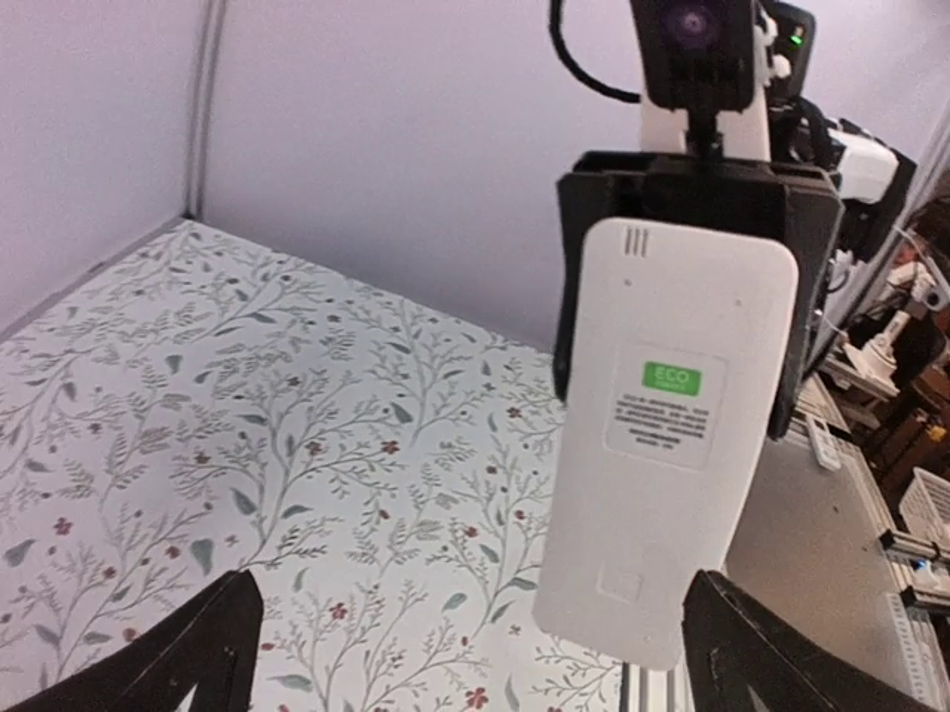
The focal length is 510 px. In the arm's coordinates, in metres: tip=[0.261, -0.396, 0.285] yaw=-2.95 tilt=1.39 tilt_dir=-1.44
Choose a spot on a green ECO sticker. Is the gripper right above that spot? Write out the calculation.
Green ECO sticker: at (661, 377)
Spot straight below the gripper: below the picture
Offset right in the picture ≈ 0.038 m
Offset up in the picture ≈ 0.049 m
Picture right, in the arm's axes = (cos(yaw), sin(yaw)) = (cos(-2.95), sin(-2.95)) = (-0.982, -0.190)
Picture up, in the arm's axes = (-sin(yaw), cos(yaw)) = (0.190, -0.982)
Move = offset right × picture right + offset up × picture up = 0.038 × (-0.982, -0.190) + 0.049 × (0.190, -0.982) = (-0.028, -0.055) m
Target = tip + move = (0.261, -0.396) + (-0.028, -0.055) = (0.233, -0.451) m
Distance to move = √((-0.028)² + (-0.055)²) = 0.062 m
Lined up (within 0.02 m)? 0.062 ≥ 0.02, so no
